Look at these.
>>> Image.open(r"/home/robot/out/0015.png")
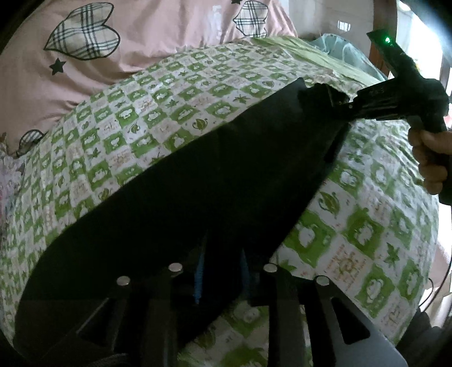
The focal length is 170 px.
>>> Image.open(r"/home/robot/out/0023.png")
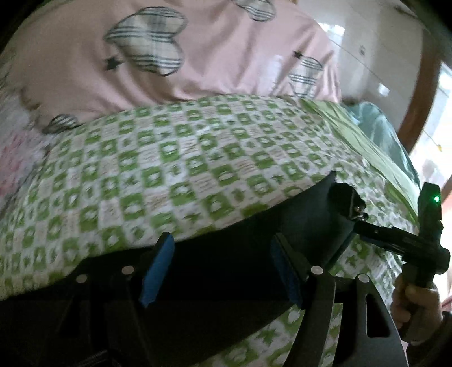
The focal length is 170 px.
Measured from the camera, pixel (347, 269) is 18.4 cm away.
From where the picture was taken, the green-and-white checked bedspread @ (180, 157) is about 31.9 cm away.
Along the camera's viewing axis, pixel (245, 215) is 24.9 cm out.
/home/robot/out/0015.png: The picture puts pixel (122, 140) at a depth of 23.9 cm.
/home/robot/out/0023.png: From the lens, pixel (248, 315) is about 15.2 cm away.
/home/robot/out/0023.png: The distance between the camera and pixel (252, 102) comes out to 45.8 cm.
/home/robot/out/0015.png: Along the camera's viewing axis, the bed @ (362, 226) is 12.5 cm out.
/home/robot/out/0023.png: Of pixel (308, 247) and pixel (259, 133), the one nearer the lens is pixel (308, 247).
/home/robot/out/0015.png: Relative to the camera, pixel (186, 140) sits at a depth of 22.2 cm.
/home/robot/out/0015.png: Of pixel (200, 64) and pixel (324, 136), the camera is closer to pixel (324, 136).
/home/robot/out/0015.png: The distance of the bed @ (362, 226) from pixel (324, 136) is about 11.5 cm.
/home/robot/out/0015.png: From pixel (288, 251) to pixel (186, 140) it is 18.0 cm.
